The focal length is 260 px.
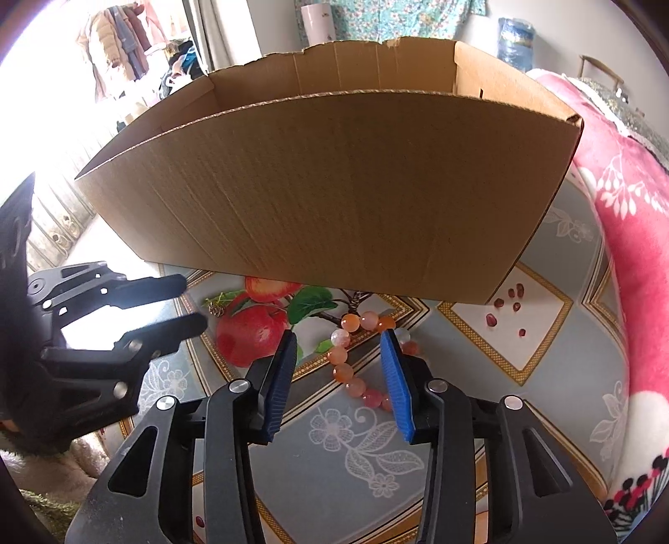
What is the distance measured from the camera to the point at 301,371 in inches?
5.23

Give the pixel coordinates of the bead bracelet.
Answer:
(356, 360)

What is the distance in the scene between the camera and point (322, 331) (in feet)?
0.470

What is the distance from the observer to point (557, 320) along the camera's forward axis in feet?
0.384

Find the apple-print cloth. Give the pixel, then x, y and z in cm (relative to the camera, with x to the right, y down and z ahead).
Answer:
(368,473), at (1.3, 9.7, 9.9)

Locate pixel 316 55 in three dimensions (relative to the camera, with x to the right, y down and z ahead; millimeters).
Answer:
(-26, -234, 198)

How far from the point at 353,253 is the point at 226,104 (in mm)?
288

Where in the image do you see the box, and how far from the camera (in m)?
(326, 188), 0.089 m

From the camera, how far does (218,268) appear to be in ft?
0.565

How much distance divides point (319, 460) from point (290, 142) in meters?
0.140

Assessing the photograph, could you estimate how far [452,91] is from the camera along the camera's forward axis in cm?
19.8

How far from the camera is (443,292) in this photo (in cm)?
13.1

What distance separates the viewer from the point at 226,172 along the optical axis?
95mm

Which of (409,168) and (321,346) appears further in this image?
(321,346)

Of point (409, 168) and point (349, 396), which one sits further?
point (349, 396)

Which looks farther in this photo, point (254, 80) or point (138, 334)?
point (254, 80)

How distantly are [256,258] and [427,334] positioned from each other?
106 millimetres

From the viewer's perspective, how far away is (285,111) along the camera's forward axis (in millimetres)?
63

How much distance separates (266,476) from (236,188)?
5.69 inches

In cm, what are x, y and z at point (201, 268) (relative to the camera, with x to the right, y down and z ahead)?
(-10.9, -0.6, 18.1)
